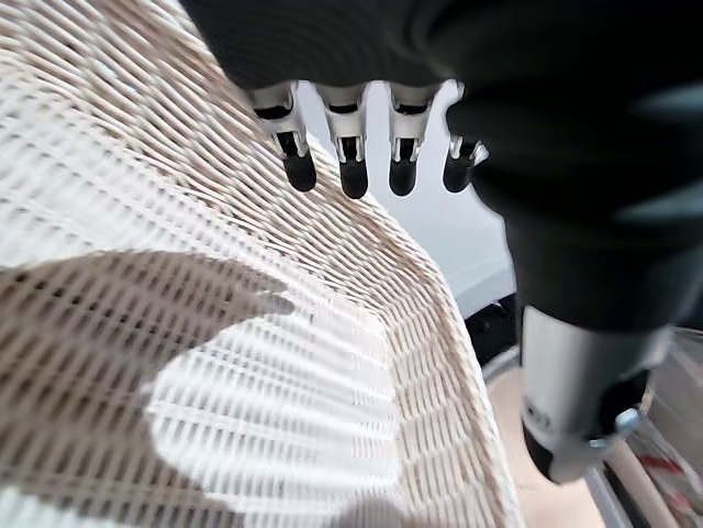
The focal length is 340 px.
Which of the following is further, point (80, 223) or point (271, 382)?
point (271, 382)

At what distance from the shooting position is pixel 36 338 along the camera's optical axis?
0.108 m

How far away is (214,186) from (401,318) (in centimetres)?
16.7

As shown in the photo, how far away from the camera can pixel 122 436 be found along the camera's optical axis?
11.2 cm

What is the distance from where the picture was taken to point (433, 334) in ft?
0.867

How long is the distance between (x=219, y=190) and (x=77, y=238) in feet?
0.258

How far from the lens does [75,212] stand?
0.446ft

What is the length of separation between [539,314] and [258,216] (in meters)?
0.180

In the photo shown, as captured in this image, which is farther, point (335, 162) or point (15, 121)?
point (335, 162)

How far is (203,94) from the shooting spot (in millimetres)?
170

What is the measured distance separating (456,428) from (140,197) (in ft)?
0.716

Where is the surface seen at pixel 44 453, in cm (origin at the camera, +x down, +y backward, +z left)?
(4.8, -9.6, 8.9)

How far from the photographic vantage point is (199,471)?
0.125m

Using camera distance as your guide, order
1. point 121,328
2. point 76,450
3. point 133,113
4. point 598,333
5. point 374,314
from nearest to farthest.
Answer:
point 598,333 < point 76,450 < point 121,328 < point 133,113 < point 374,314

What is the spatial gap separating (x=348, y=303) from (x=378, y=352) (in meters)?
0.043

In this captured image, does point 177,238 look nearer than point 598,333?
No

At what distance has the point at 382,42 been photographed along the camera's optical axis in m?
0.063

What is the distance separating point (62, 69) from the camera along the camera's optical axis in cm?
15.0

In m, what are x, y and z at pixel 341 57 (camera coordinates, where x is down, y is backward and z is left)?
(-0.045, -0.069, 0.004)

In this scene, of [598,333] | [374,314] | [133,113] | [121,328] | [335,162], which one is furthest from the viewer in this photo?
[374,314]

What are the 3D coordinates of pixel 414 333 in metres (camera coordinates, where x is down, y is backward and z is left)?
(0.039, -0.271, -0.044)

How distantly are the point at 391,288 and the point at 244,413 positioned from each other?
157 millimetres

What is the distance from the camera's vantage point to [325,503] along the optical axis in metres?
0.159
